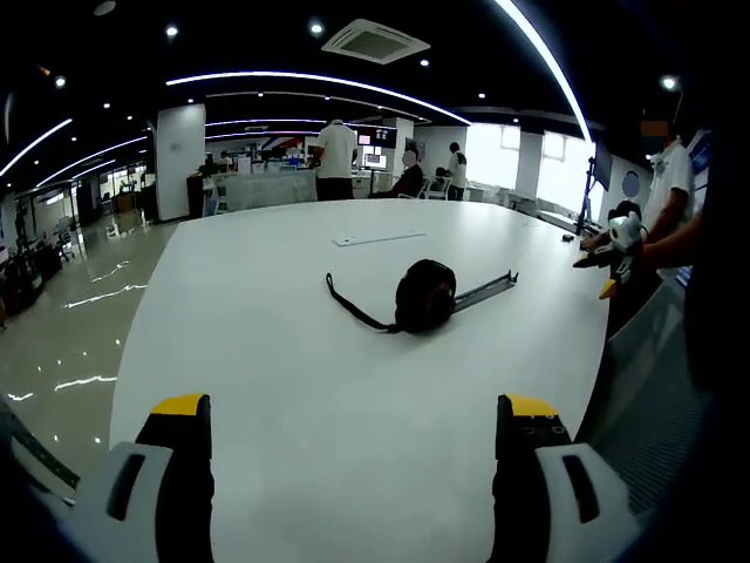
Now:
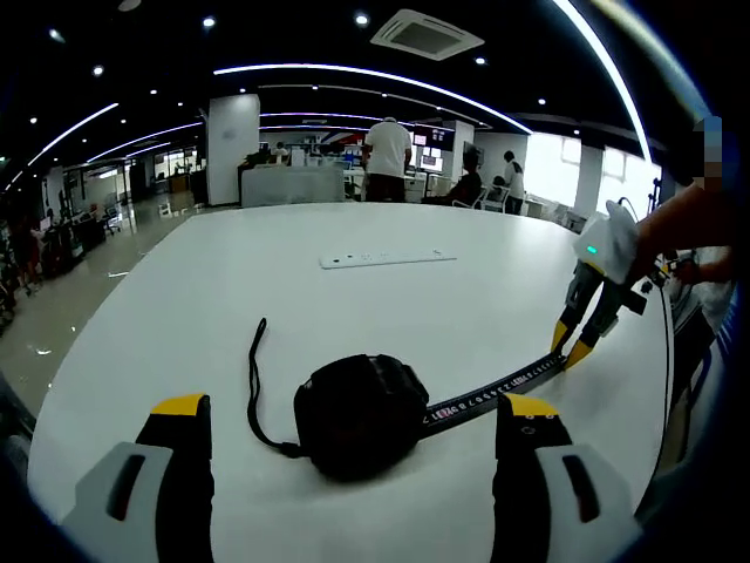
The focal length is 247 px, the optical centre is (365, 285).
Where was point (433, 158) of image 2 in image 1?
[377, 156]
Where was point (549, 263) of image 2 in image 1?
[493, 236]
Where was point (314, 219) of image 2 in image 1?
[303, 218]
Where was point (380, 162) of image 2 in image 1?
[330, 163]
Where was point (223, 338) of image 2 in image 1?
[300, 293]
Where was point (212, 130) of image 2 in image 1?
[160, 143]
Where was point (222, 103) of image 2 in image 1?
[169, 115]
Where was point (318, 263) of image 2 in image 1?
[332, 243]
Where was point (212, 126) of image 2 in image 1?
[160, 138]
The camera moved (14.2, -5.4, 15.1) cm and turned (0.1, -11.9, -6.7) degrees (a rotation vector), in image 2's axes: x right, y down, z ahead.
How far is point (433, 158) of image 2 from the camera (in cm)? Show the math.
Match in image 1: (377, 156)
Lens distortion: too large to triangulate
Depth by eye ≈ 378.3 cm
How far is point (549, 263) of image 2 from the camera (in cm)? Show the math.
Match in image 1: (493, 236)
Lens distortion: too large to triangulate
Depth by eye ≈ 57.8 cm
